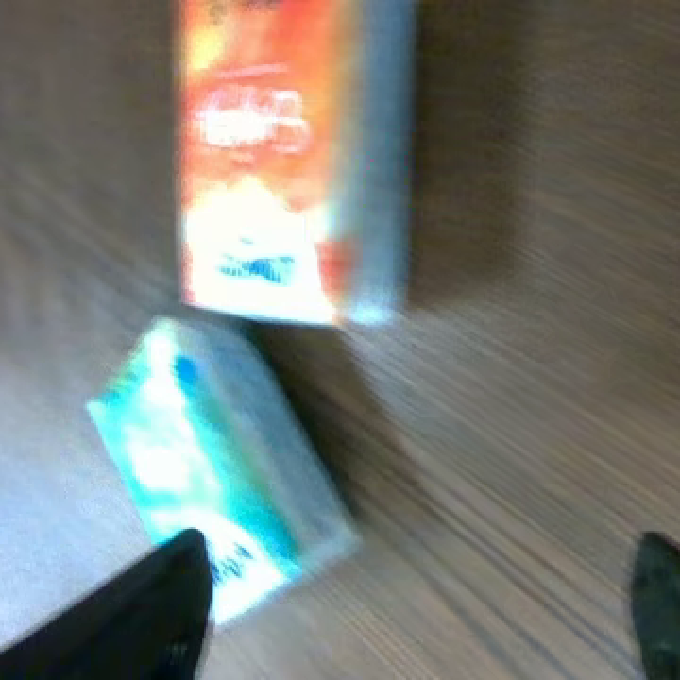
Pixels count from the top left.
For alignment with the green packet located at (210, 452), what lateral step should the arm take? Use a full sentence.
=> The TCP must translate sideways to align with the green packet located at (210, 452), by 5.1 cm left.
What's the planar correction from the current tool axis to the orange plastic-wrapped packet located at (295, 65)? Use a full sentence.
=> It's 2.5 cm left and 7.0 cm up in the gripper's frame.
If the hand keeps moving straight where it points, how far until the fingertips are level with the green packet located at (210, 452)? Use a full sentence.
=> The remaining forward travel before the fingers are even with the green packet located at (210, 452) is 5.4 cm.
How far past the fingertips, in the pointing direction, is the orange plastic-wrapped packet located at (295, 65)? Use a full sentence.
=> The gripper's remaining advance to be level with the orange plastic-wrapped packet located at (295, 65) is 6.4 cm.
